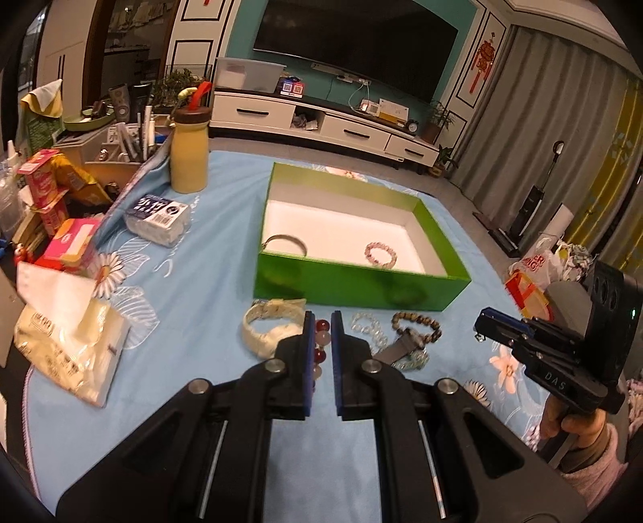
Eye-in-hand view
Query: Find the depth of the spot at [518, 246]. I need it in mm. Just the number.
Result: 1774
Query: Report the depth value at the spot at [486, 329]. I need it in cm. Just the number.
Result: 17.5
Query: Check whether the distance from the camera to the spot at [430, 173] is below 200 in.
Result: yes
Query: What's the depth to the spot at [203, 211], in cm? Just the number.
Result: 34.4
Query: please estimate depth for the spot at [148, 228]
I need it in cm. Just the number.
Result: 26.3
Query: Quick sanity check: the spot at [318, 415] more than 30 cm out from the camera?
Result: no
